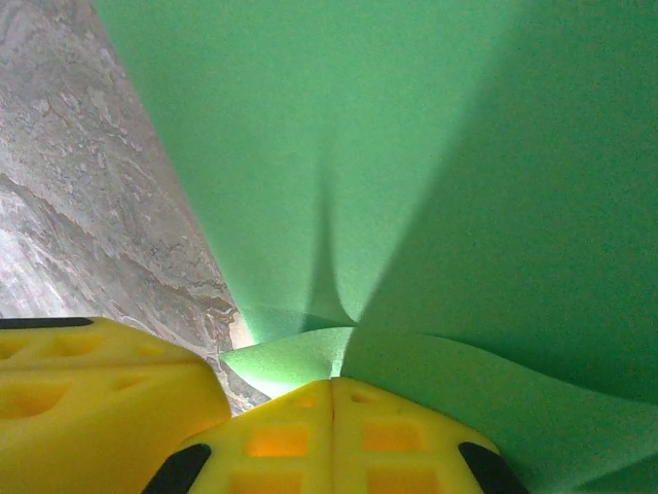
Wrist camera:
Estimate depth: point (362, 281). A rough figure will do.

7 cm

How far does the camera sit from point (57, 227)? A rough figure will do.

18 cm

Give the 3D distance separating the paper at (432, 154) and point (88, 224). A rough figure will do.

14 cm

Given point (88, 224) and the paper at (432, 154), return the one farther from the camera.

point (88, 224)

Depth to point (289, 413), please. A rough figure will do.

7 cm

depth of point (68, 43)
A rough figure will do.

10 cm

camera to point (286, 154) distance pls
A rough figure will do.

7 cm

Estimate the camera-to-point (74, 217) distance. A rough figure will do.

16 cm

